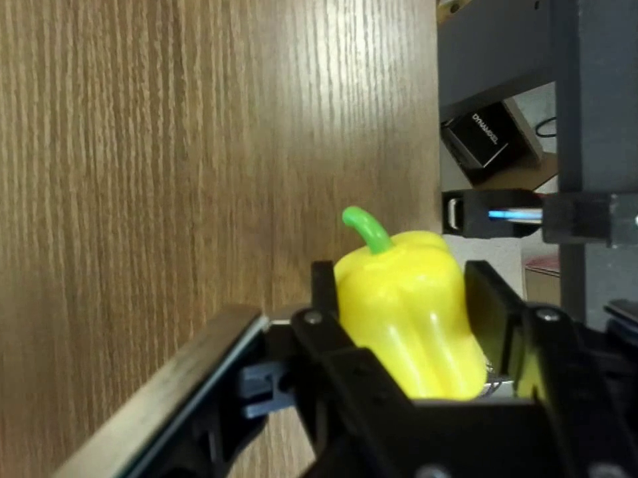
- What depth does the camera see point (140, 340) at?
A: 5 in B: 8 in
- B
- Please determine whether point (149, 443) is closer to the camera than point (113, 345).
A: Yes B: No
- A
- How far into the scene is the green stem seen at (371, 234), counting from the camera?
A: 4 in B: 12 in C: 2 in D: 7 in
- D
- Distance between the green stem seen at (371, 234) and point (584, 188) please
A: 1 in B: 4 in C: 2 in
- B
